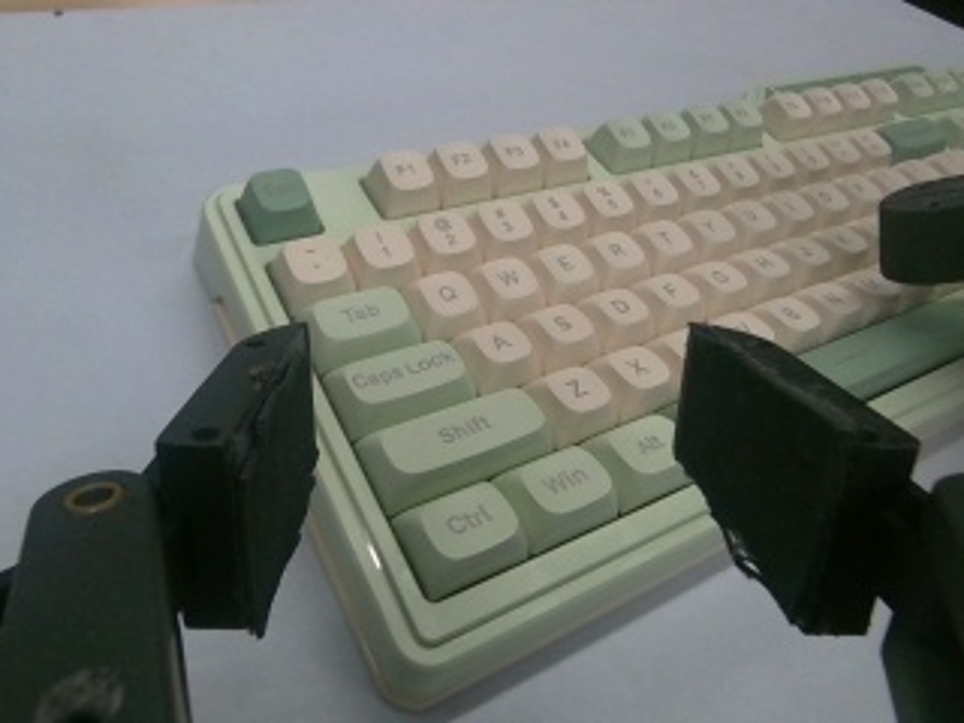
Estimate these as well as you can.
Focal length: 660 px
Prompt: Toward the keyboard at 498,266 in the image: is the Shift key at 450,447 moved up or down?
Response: Up

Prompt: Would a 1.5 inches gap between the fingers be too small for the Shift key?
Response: No

